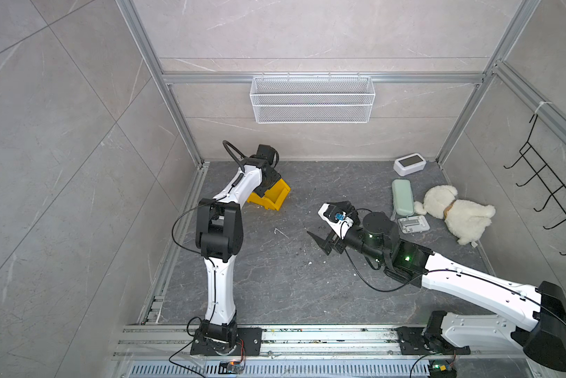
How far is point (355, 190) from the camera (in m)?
1.126
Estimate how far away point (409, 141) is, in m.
1.196
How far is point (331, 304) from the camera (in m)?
0.824
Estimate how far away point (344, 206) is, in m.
0.651
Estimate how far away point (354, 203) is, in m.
1.082
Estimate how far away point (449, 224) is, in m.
0.960
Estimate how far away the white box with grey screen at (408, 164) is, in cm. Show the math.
Real size ≈ 15.6 cm
Opposite edges: (393, 169), (424, 158)
Size in pixels = √((424 − 393)² + (169 − 158)²) = 33 px
Focal length ≈ 250 px
Depth = focal length × real size / size in pixels = 250 × 15.6 / 33 = 118.2 cm
